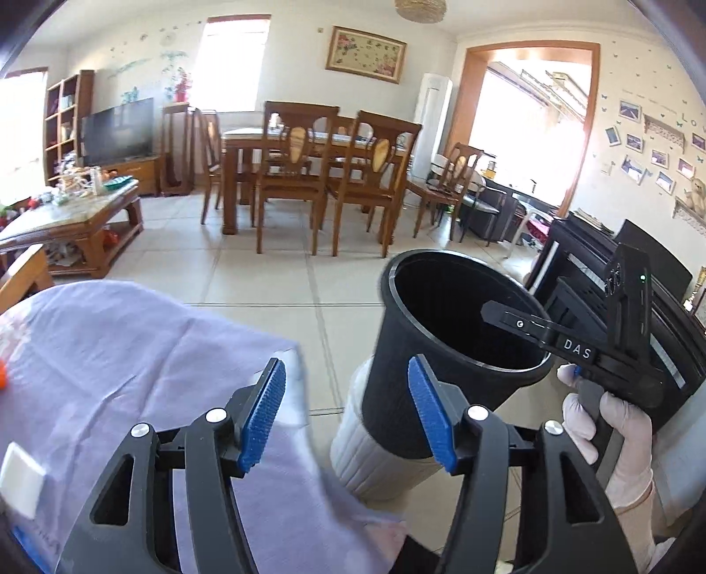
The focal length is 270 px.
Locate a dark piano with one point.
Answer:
(586, 265)

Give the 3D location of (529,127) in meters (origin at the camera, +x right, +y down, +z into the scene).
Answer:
(2.937, -2.682, 3.007)

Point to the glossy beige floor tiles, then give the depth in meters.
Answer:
(264, 273), 1.553 meters

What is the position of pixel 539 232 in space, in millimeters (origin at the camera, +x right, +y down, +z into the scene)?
(1863, -604, 2097)

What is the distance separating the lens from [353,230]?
228.3 centimetres

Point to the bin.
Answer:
(397, 375)

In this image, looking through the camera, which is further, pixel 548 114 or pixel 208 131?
pixel 548 114

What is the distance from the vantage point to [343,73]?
2.509 meters

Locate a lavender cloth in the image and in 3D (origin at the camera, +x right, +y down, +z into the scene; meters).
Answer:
(132,352), at (-0.188, 0.051, 0.181)

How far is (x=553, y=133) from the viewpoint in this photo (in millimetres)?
2951

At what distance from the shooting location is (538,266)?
4.882ft

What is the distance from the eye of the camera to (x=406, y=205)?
3165mm

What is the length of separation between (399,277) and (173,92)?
11.895 feet

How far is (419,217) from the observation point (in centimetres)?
237.7

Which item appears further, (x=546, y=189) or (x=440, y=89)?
(x=546, y=189)

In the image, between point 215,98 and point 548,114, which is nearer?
point 215,98

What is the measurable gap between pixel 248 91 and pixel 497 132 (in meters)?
3.462

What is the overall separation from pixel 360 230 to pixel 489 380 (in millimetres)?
2157

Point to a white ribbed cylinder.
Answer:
(376, 454)

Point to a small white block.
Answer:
(20, 479)

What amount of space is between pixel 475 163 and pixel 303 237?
174.1 centimetres

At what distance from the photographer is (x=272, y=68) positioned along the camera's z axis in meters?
2.313

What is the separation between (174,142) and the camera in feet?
7.679
